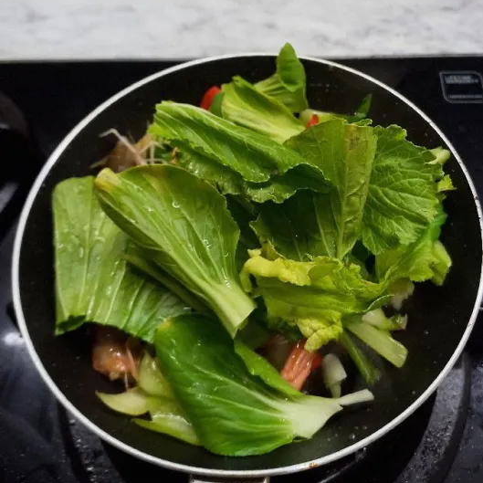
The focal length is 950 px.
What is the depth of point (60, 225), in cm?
55.7
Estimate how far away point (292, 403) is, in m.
0.512
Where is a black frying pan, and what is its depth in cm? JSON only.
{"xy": [425, 303], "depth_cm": 56.2}
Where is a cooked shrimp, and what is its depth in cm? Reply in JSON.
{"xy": [114, 354], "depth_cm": 54.8}
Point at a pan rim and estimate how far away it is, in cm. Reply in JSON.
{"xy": [197, 468], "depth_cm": 48.1}
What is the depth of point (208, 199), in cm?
51.3
